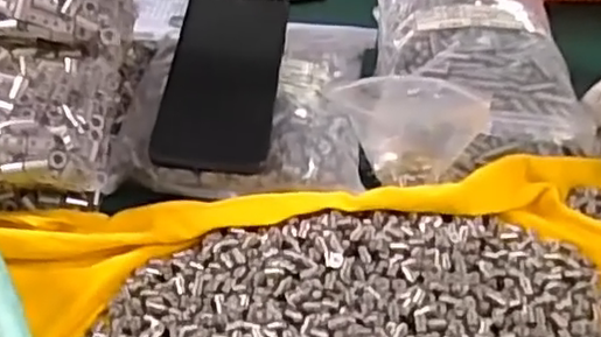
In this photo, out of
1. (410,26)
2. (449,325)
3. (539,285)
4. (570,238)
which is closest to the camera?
(449,325)

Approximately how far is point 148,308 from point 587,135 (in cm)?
31.7

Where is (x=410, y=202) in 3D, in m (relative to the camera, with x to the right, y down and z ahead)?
(0.068, 0.021, 0.479)

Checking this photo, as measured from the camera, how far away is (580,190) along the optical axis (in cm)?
51.7

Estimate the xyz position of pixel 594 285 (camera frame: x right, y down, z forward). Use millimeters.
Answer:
(172, 69, 462)

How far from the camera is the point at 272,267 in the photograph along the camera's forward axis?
43.3 cm

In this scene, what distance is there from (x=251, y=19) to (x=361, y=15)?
16.3cm

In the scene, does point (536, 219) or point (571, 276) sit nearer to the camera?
point (571, 276)

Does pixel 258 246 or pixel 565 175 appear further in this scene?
pixel 565 175

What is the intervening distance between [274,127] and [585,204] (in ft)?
0.683

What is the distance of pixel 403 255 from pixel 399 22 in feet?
0.713

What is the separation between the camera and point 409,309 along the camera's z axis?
41.6cm

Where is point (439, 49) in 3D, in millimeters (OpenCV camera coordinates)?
(100, -87, 553)

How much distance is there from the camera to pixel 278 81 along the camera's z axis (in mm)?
529

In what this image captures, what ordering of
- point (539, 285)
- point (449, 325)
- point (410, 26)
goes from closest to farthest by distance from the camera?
1. point (449, 325)
2. point (539, 285)
3. point (410, 26)

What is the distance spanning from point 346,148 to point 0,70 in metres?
0.231

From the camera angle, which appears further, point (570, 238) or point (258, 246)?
point (570, 238)

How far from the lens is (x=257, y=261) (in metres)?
0.438

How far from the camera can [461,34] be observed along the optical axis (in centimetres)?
55.8

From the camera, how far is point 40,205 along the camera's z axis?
477mm

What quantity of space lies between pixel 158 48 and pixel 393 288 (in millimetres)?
292

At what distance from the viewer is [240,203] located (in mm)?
470

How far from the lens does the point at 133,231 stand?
0.464 meters
